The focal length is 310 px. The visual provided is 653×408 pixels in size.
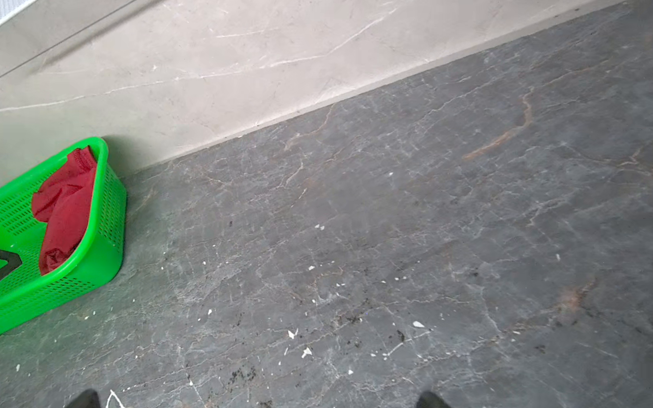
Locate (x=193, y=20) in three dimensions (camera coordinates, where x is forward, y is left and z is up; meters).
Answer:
(0.421, 0.186, 0.238)

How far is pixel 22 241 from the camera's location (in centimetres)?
51.0

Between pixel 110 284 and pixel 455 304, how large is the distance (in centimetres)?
45.9

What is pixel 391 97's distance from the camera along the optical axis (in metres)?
0.497

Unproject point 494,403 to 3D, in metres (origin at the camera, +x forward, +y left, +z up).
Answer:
(0.277, -0.131, -0.151)

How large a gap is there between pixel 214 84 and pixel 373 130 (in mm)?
260

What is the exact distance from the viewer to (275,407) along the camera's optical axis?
0.970ft

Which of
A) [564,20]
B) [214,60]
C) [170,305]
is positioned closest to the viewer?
[170,305]

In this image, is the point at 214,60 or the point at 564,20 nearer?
the point at 214,60

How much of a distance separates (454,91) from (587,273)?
25.6 cm

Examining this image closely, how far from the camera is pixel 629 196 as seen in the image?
35.3cm

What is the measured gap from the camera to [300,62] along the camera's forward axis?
19.67 inches

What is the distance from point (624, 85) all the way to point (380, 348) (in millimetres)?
373

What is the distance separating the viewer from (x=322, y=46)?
0.490 meters

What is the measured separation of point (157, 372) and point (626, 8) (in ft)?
2.313

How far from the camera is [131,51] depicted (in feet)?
1.407

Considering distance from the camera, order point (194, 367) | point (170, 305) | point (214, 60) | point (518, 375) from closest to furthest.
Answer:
point (518, 375), point (194, 367), point (170, 305), point (214, 60)

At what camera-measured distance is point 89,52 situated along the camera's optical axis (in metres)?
0.416

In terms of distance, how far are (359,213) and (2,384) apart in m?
0.567

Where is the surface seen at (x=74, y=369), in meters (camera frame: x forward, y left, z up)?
(0.354, 0.341, -0.212)

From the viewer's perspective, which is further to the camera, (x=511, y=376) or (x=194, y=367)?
(x=194, y=367)

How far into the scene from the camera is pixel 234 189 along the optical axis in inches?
18.45

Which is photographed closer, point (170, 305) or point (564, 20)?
point (170, 305)
